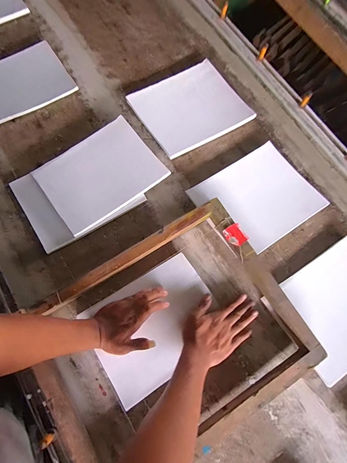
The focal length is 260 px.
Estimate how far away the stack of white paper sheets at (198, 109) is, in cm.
71.4
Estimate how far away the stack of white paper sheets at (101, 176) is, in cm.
63.8
